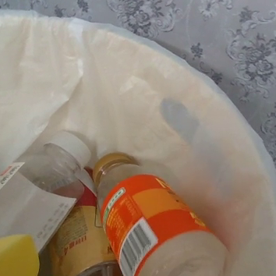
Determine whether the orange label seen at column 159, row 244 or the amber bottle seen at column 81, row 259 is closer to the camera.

The orange label is closer to the camera.

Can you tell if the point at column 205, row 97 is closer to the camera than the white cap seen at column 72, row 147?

yep

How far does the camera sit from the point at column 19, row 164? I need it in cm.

The camera is 27.1 centimeters from the point at column 19, row 164.

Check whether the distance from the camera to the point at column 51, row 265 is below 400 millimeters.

yep

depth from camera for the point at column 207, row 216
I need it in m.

It's roughly 0.208 meters from the lens.

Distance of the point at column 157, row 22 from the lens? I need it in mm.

Estimated at 266 millimeters.

